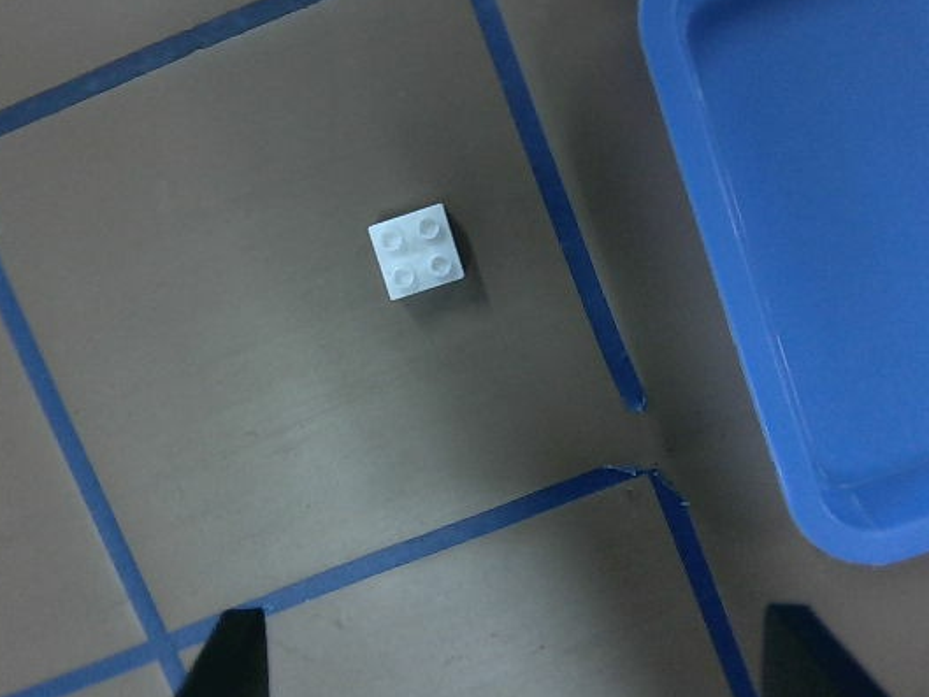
The sideways direction that takes the gripper away from the white block @ (413, 243) is right.
With respect to the large shallow blue plastic tray @ (828, 39), the fingertips show up on the left side of the frame.
Vertical direction of the large shallow blue plastic tray @ (828, 39) from the white block @ (413, 243) in the frame: up
